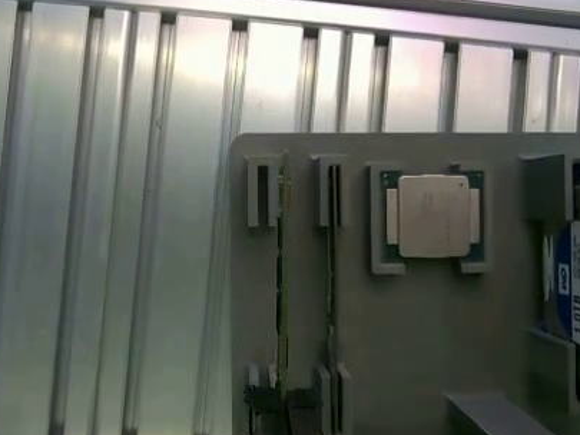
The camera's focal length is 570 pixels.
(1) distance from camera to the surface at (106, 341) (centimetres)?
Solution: 30.1 centimetres
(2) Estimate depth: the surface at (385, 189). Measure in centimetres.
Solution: 29.9 centimetres
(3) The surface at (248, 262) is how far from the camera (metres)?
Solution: 0.303 metres
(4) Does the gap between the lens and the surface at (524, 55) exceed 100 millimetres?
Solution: yes
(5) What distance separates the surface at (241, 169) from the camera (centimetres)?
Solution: 30.1 centimetres
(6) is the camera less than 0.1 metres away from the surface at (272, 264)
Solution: no
